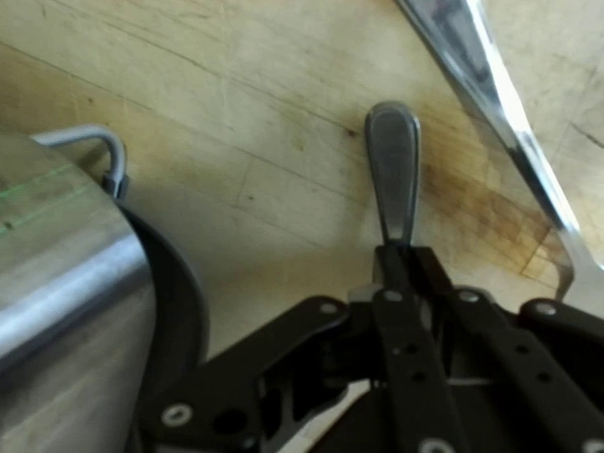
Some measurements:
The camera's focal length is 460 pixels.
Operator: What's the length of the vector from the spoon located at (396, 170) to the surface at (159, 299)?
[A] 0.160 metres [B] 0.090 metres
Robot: B
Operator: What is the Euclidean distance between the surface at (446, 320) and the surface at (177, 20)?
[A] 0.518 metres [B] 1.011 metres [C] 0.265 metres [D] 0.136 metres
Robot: D
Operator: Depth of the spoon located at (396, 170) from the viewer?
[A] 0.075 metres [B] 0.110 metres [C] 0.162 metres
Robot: C
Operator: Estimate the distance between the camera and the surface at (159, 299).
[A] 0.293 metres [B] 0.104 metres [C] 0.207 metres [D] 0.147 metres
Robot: D
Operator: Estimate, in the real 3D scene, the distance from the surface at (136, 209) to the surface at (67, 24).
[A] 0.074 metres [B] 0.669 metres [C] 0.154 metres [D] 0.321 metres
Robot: A
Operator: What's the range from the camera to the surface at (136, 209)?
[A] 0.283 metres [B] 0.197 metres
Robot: B
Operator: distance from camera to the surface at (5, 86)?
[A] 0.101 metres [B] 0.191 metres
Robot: B
